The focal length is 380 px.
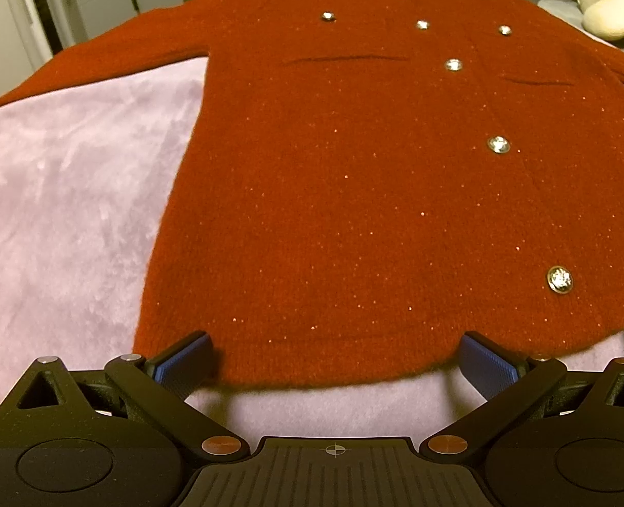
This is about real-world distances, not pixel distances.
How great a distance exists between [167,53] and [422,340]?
0.36 m

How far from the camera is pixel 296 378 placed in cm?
15.8

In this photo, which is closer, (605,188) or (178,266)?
(178,266)

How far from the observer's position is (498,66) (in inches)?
12.51

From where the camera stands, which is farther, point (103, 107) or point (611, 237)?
point (103, 107)

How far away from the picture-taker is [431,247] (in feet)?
0.63

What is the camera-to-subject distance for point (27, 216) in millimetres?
226

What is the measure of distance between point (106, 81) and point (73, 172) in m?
0.14

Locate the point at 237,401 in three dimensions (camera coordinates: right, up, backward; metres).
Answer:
(-0.034, -0.067, -0.163)

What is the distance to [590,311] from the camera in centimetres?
16.4

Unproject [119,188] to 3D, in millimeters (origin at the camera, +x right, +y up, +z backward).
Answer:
(-132, 43, -237)

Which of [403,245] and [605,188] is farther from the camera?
[605,188]

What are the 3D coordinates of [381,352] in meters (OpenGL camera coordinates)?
(0.030, -0.044, -0.164)

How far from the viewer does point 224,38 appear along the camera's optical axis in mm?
334

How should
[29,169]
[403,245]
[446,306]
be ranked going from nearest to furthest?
[446,306] < [403,245] < [29,169]

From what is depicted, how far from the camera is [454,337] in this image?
162 millimetres

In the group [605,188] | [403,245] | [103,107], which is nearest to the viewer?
[403,245]

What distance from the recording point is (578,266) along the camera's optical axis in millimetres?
187

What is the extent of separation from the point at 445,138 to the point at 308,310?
15.8 cm

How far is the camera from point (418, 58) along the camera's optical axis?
312 millimetres

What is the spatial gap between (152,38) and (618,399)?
483mm

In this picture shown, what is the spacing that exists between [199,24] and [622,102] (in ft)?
1.56

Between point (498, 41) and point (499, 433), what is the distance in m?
0.43
